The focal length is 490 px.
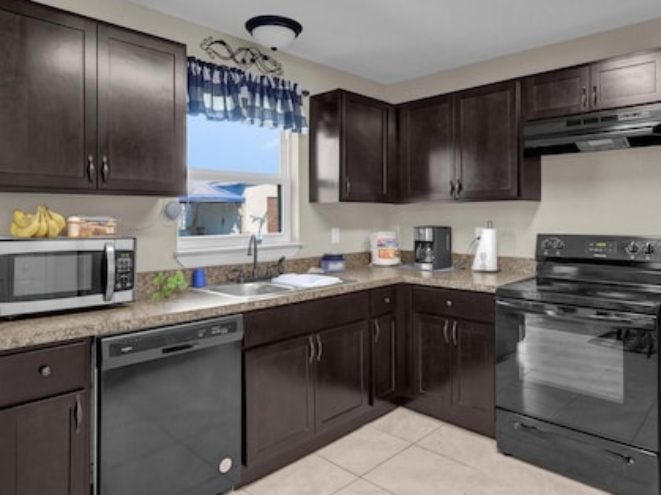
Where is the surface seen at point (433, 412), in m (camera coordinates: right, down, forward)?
(0.67, 1.06, 3.17)

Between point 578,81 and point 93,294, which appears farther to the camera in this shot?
point 578,81

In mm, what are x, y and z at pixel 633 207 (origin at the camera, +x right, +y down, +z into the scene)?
(1836, -246, 2847)

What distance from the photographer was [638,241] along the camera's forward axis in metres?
2.77

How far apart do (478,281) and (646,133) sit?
1.21m

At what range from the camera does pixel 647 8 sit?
8.38 ft

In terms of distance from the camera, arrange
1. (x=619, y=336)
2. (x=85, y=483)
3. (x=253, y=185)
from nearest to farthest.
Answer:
(x=85, y=483), (x=619, y=336), (x=253, y=185)

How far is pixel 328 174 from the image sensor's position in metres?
3.46

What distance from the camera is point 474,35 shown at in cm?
301

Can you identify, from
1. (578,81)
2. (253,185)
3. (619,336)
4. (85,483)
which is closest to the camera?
(85,483)

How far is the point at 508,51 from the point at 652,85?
1078 mm

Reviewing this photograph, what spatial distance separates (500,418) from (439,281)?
2.79ft

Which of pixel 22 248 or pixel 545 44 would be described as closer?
pixel 22 248

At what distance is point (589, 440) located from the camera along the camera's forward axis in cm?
242

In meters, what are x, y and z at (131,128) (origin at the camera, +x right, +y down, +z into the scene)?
(-0.94, -0.57, 2.32)

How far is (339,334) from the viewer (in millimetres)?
2870

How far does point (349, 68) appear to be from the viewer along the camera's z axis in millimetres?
3711

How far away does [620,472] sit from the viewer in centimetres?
231

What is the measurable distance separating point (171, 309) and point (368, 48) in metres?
2.19

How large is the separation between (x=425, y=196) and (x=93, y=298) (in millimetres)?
2315

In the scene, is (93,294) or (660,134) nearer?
(93,294)

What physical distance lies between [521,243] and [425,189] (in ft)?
2.57

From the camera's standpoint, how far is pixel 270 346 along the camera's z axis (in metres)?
2.51
